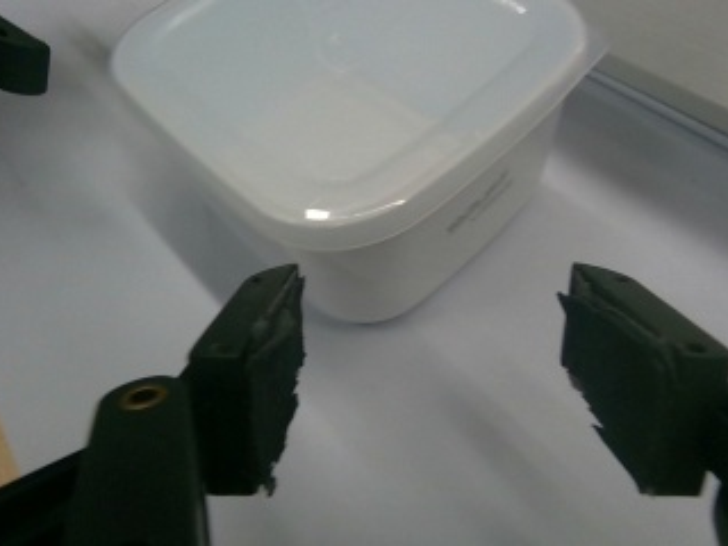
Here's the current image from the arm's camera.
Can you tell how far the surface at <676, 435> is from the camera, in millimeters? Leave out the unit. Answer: 69
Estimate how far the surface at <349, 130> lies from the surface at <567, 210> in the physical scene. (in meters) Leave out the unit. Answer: 0.095
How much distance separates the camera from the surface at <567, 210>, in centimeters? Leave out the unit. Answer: 18.1
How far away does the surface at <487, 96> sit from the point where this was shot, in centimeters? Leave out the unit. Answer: 12.6
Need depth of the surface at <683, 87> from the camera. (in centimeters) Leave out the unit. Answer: 18.1
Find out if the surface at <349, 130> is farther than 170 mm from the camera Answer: nope
